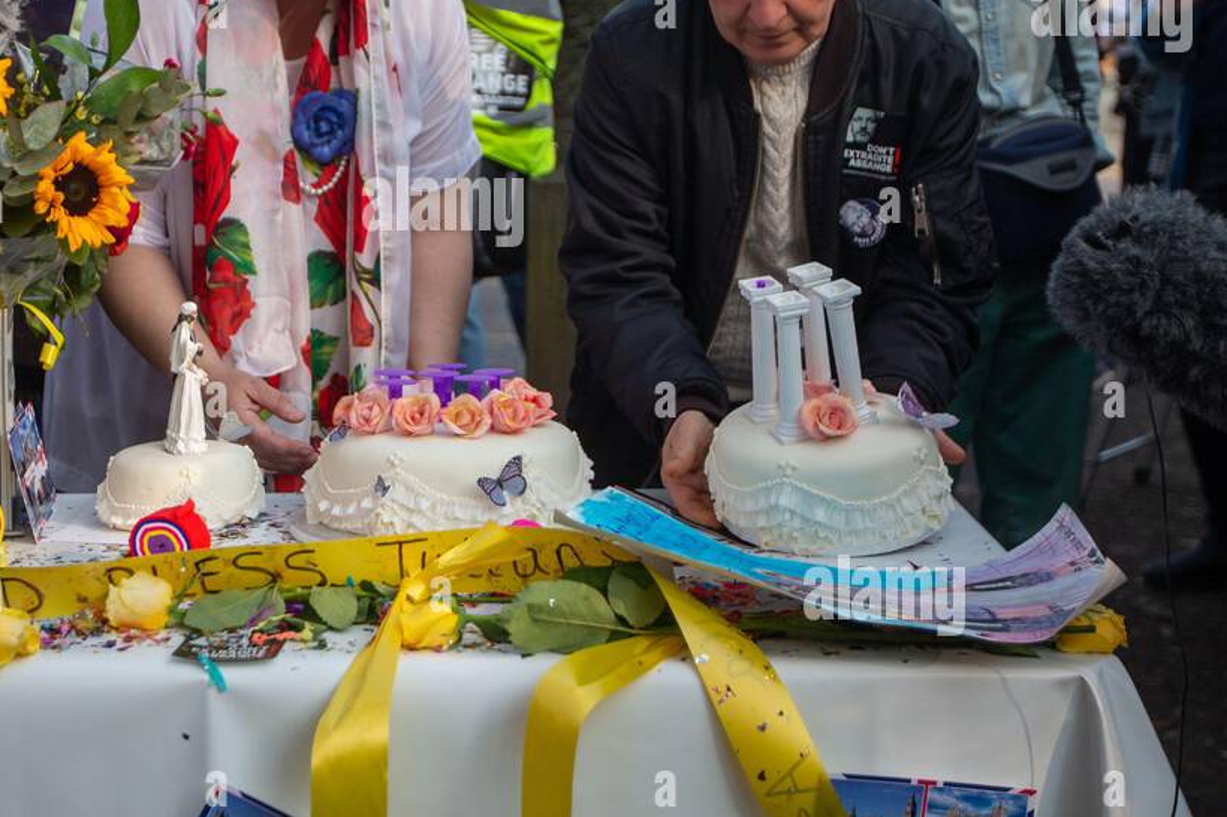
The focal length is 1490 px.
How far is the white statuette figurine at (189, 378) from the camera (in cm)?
188.0
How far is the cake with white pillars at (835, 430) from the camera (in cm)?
161.2
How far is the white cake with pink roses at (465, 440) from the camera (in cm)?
176.6
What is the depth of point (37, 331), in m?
1.866
